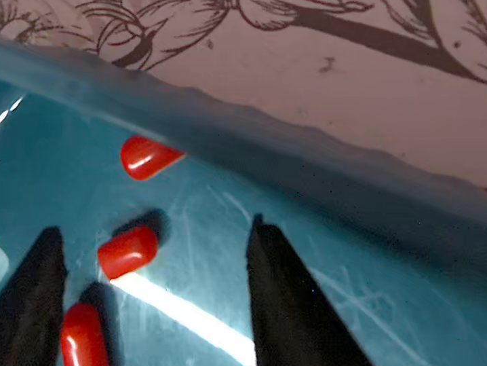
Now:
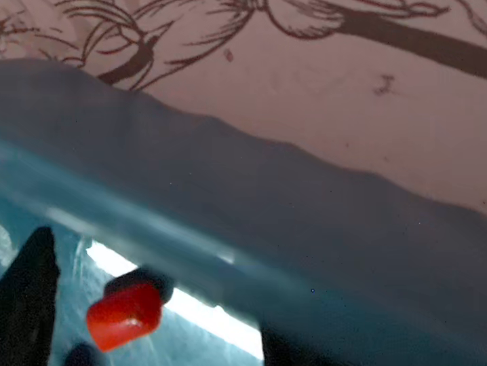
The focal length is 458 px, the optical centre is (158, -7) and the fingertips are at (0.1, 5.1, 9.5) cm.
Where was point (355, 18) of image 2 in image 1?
[305, 14]
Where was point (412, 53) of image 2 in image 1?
[347, 40]
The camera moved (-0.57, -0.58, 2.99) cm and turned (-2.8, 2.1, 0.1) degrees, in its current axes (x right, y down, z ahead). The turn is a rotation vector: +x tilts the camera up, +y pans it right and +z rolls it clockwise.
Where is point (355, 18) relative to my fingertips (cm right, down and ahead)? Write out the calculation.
Same point in image 1: (305, 14)
Lens distortion: small
Without the rotation = (305, 14) rotated by (2.8, -2.1, -0.1) degrees = (287, -9)
Parallax in x = 287 - 355 = -68 px
Pixels from centre = 287 - 158 = 129 px
Depth = (focal length * move right - pixels from centre * move ahead) / parallax = (458 * (-0.57) - 129 * 2.99) / (-68) = (-261.06 - 385.71) / (-68) = -646.77 / (-68) = 9.5 cm
Right of the camera = (x - centre x) * depth / focal length = (355 - 158) * 9.5 / 458 = 4.1 cm
Down from the camera = (y - centre y) * depth / focal length = (18 - (-7)) * 9.5 / 458 = 0.5 cm
From the fingertips = (right, down, depth) - fingertips = (4.1, 0.5, 9.5) - (0.1, 5.1, 9.5) = (4.0, -4.6, 0.0) cm
If I closed now, would that point be between the fingertips? no
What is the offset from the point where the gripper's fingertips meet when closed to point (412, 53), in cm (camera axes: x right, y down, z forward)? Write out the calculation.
Same point in image 1: (347, 40)
Lens distortion: small
Without the rotation = (347, 40) rotated by (2.8, -2.1, -0.1) degrees = (327, 17)
Parallax in x = 327 - 412 = -85 px
Pixels from centre = 327 - 158 = 169 px
Depth = (focal length * move right - pixels from centre * move ahead) / parallax = (458 * (-0.57) - 169 * 2.99) / (-85) = (-261.06 - 505.31) / (-85) = -766.37 / (-85) = 9.0 cm
Right of the camera = (x - centre x) * depth / focal length = (412 - 158) * 9.0 / 458 = 5.0 cm
Down from the camera = (y - centre y) * depth / focal length = (53 - (-7)) * 9.0 / 458 = 1.2 cm
From the fingertips = (right, down, depth) - fingertips = (5.0, 1.2, 9.0) - (0.1, 5.1, 9.5) = (4.9, -3.9, -0.5) cm
If I closed now, would that point be between the fingertips? no
